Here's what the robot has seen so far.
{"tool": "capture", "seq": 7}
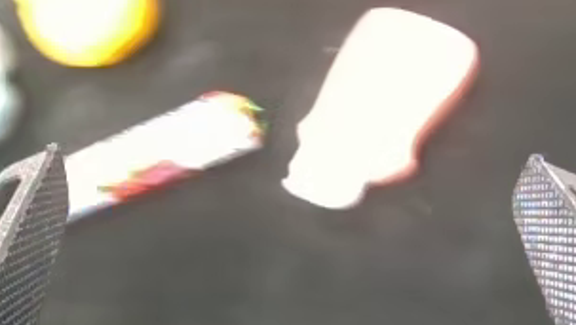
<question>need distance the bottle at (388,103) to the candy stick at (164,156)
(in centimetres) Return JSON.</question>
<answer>{"value_cm": 12.3}</answer>
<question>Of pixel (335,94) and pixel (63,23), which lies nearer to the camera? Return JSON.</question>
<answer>{"value": "pixel (335,94)"}</answer>
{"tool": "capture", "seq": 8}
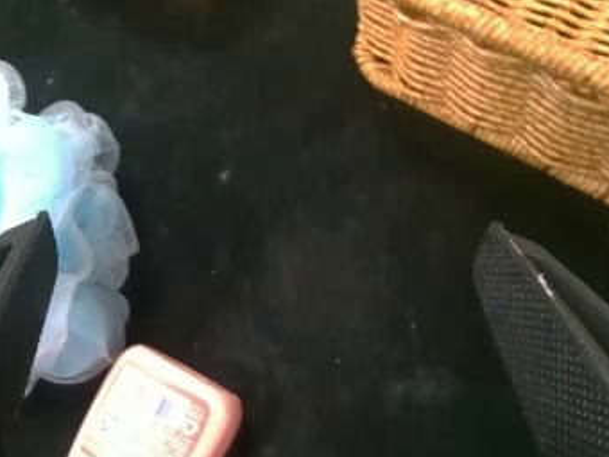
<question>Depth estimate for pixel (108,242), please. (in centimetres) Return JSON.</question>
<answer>{"value_cm": 22.8}</answer>
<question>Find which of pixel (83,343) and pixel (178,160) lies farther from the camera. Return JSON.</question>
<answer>{"value": "pixel (178,160)"}</answer>
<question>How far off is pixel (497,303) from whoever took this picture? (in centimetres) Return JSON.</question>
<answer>{"value_cm": 12.5}</answer>
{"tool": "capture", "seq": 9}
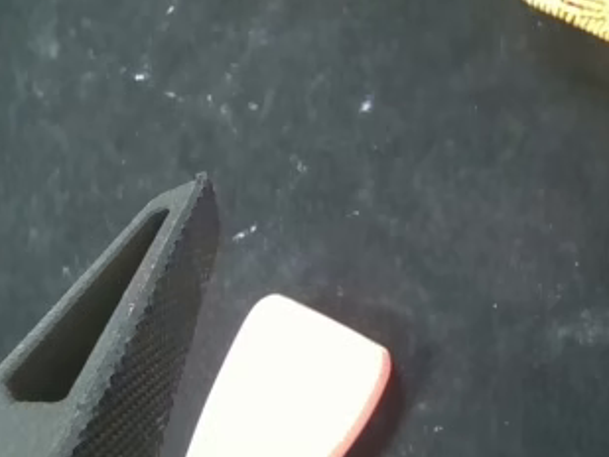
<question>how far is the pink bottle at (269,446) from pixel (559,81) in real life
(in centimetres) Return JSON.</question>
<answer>{"value_cm": 17.1}</answer>
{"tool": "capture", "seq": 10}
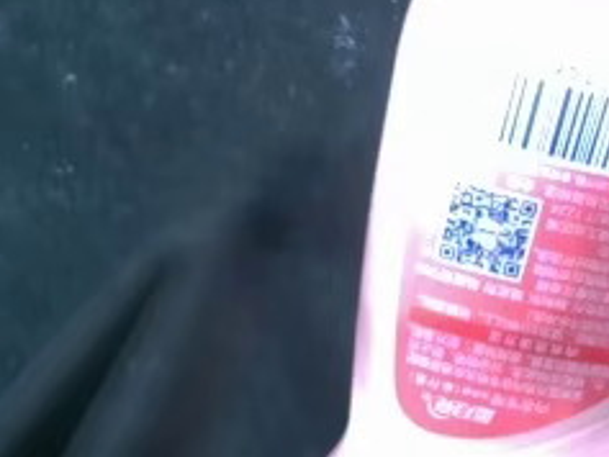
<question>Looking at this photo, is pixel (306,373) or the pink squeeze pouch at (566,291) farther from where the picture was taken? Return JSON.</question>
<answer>{"value": "pixel (306,373)"}</answer>
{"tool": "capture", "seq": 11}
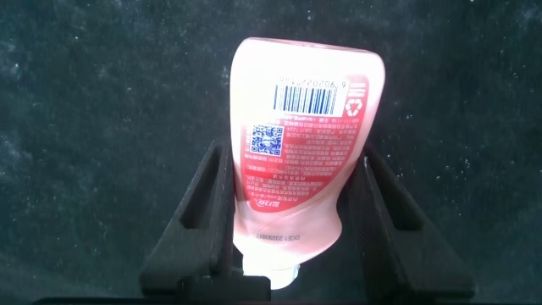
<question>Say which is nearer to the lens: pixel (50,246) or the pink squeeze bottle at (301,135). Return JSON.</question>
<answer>{"value": "pink squeeze bottle at (301,135)"}</answer>
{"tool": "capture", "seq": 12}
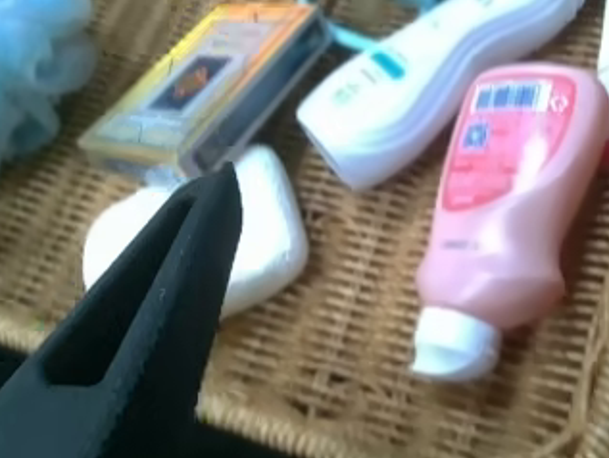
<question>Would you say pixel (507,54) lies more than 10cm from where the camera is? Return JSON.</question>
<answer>{"value": true}</answer>
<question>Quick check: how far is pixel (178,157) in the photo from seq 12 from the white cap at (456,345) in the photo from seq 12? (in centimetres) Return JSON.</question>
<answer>{"value_cm": 11.7}</answer>
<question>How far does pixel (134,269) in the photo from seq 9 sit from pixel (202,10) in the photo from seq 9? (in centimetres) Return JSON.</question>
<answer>{"value_cm": 23.8}</answer>
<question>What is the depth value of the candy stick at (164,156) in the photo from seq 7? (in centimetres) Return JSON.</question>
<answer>{"value_cm": 33.7}</answer>
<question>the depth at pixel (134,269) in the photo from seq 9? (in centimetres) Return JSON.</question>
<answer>{"value_cm": 10.5}</answer>
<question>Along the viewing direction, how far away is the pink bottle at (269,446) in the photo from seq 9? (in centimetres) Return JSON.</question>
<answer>{"value_cm": 21.8}</answer>
